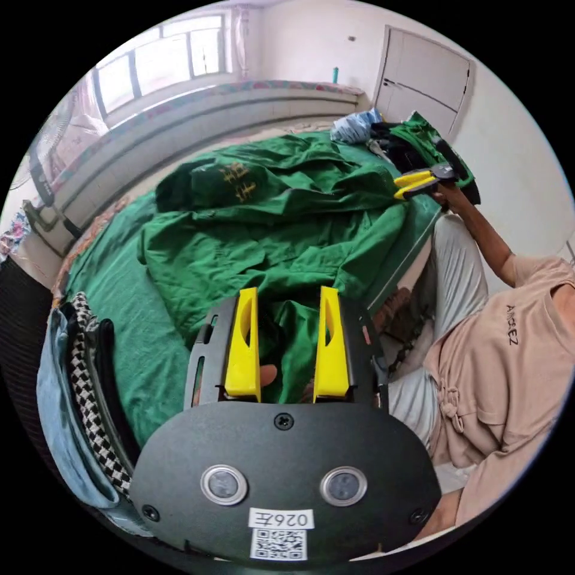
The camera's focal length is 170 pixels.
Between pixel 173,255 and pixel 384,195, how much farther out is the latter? Estimated 74 mm.
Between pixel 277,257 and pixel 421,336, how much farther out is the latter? Estimated 142 mm.
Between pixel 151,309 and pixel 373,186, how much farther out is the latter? Estimated 68 mm.
